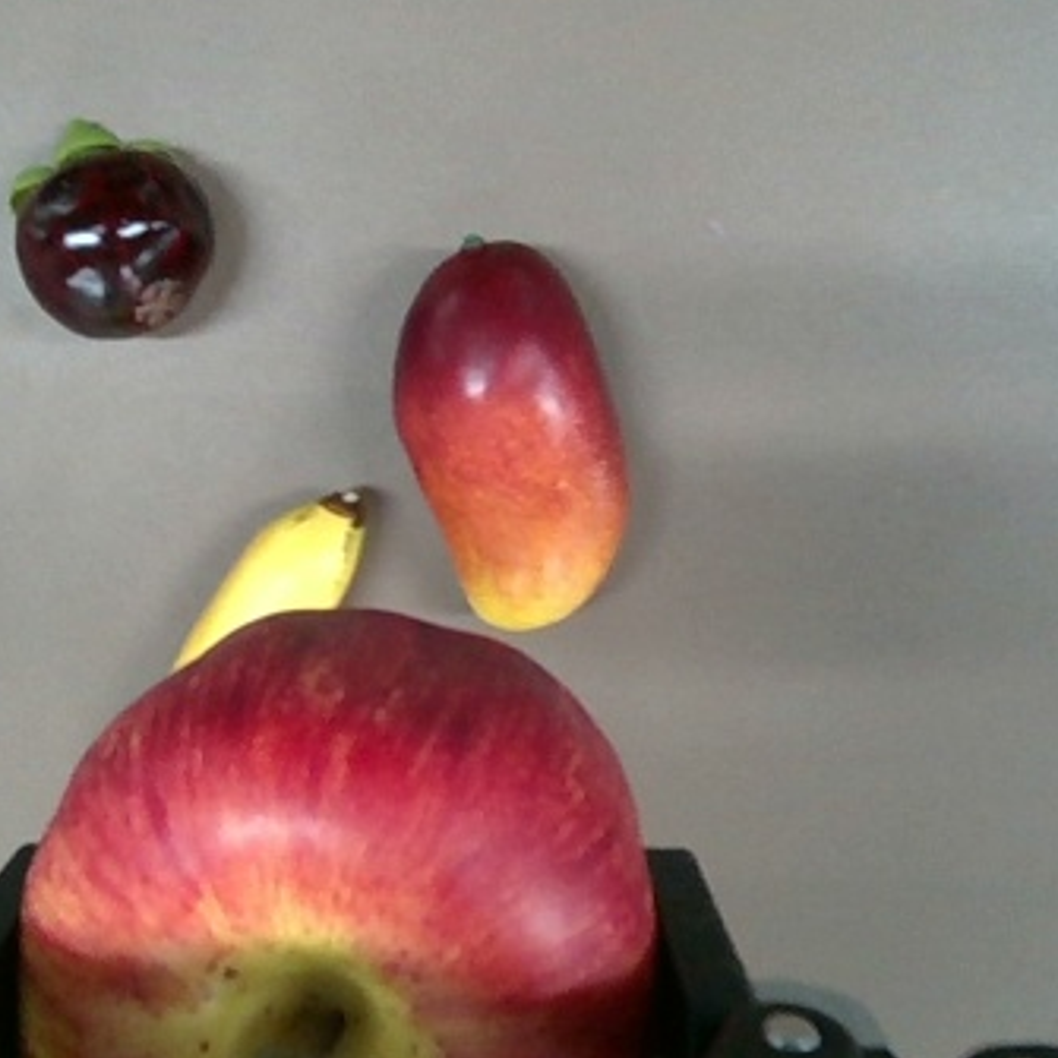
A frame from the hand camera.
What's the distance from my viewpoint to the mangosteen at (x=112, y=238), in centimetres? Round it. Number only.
36
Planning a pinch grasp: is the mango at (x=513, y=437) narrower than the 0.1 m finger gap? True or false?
true
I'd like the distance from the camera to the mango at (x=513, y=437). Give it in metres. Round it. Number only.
0.36
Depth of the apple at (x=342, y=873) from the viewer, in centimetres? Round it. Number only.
12
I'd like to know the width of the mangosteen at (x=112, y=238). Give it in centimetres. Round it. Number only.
6
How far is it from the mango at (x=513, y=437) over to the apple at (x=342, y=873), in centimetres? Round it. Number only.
25
